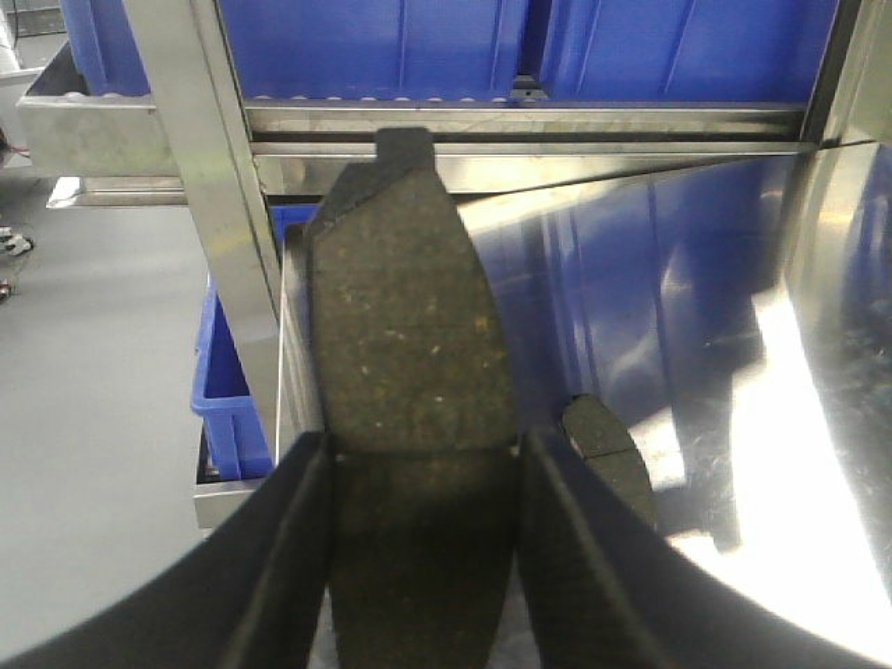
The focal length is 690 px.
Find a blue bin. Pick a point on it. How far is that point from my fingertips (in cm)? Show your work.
Where the fingertips would meet: pixel (430, 480), depth ~ 12.0 cm
Blue bin: pixel (611, 49), depth ~ 70.8 cm
Ahead = object depth - fingertip depth = 70.8 - 12.0 = 58.8 cm
Right of the fingertips ~ 18.6 cm
Down from the fingertips ~ -29.5 cm
Total distance = sqrt(ahead**2 + right**2 + down**2) = sqrt(58.8**2 + 18.6**2 + (-29.5)**2) = 68.4 cm
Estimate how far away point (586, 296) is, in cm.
53.9
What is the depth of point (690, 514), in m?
0.38
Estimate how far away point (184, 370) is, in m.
1.69
